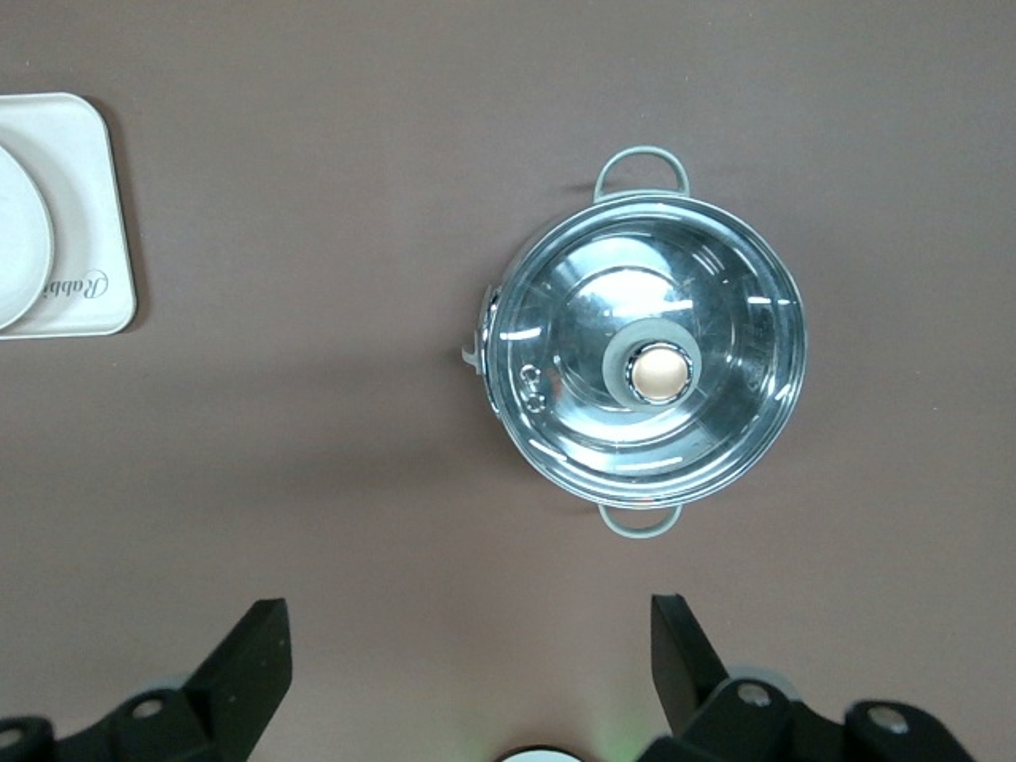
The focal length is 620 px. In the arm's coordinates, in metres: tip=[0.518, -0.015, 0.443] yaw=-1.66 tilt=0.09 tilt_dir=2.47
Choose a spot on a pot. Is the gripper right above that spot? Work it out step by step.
Pot: at (640, 350)
Spot straight below the gripper: (514, 380)
Gap right in the picture ~ 0.089 m
Gap up in the picture ~ 0.032 m
Picture right, in the arm's axes = (cos(yaw), sin(yaw)) = (cos(-1.66), sin(-1.66)) = (-0.089, -0.996)
Picture up, in the arm's axes = (-sin(yaw), cos(yaw)) = (0.996, -0.089)
Move = gap right * picture right + gap up * picture up = 0.089 * (-0.089, -0.996) + 0.032 * (0.996, -0.089) = (0.024, -0.091) m
New position = tip + move = (0.518, -0.015) + (0.024, -0.091) = (0.542, -0.106) m
Distance to move = sqrt(0.024**2 + (-0.091)**2) = 0.094 m
Lined up (within 0.02 m)? 0.094 >= 0.02, so no
